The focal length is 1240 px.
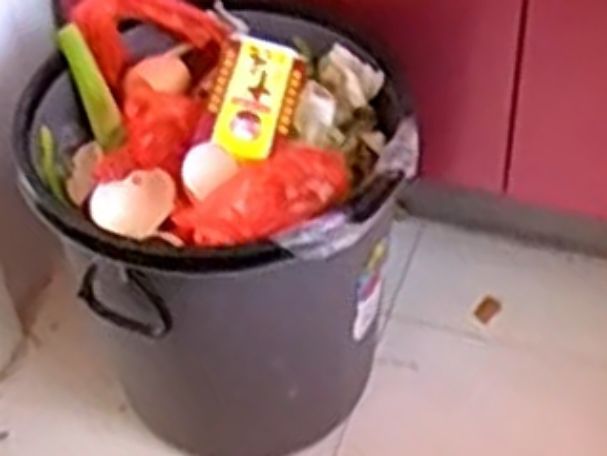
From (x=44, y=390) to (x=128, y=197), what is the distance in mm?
287

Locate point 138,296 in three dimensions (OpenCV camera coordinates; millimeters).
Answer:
(-103, 44, 796)

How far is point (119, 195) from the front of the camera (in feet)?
2.722

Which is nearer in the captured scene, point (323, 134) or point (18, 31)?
point (323, 134)

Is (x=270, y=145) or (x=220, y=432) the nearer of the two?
(x=270, y=145)

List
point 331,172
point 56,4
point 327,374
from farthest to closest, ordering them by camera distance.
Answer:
point 56,4 > point 327,374 > point 331,172

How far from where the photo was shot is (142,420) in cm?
102.1

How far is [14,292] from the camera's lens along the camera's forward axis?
1088 millimetres

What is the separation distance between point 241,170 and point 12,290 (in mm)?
381

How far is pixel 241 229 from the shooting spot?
0.771 m

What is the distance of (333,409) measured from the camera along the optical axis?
0.986 metres

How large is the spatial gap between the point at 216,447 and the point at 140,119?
0.265 meters

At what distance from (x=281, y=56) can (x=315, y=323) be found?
0.662 ft

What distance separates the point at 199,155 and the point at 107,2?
164mm

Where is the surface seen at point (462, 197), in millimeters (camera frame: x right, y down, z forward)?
(145, -28, 1117)

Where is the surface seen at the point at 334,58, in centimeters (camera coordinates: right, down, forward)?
(2.3, -12.1, 88.4)

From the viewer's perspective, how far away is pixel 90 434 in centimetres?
101.9

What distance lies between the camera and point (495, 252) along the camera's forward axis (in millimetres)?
1095

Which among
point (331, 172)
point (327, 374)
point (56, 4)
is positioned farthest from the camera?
point (56, 4)

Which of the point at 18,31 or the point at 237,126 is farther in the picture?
the point at 18,31

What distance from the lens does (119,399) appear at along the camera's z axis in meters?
1.033

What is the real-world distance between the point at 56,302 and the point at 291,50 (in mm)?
347

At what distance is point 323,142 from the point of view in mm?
866
